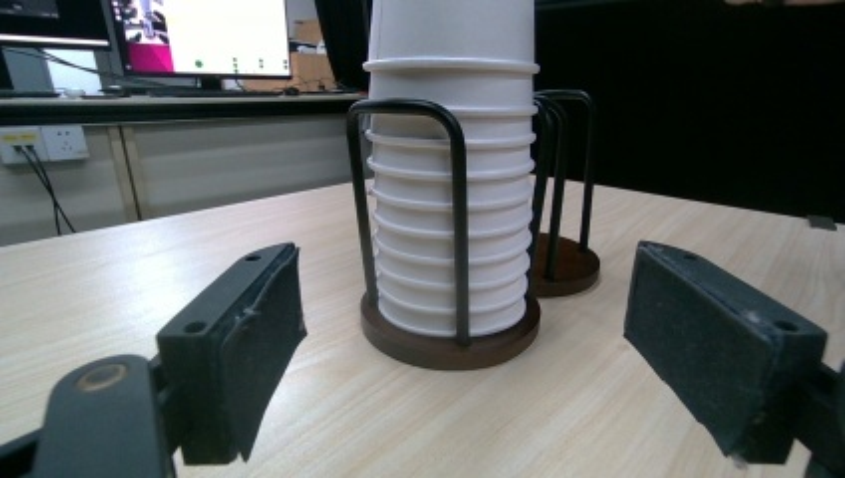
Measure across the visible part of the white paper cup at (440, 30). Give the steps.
Actual span ≈ 7.4 cm
Edge pixels: (371, 30), (533, 30)
Apparent span = 533 - 371 = 162 px
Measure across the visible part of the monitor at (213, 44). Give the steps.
Actual span ≈ 61.3 cm
Edge pixels: (118, 44), (287, 44)
Apparent span = 287 - 118 = 169 px
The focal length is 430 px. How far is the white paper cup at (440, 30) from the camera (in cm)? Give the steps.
Distance from the camera = focal length * actual span / apparent span = 430 * 7.4 / 162 = 19.6 cm
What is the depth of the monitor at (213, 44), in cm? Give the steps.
Distance from the camera = focal length * actual span / apparent span = 430 * 61.3 / 169 = 156.0 cm
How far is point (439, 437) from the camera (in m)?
0.177
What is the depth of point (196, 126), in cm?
134.0
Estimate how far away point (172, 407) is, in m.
0.066
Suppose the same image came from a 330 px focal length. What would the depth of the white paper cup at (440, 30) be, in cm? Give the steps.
Distance from the camera = focal length * actual span / apparent span = 330 * 7.4 / 162 = 15.1 cm
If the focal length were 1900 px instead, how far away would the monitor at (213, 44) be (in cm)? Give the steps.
Distance from the camera = focal length * actual span / apparent span = 1900 * 61.3 / 169 = 689.2 cm
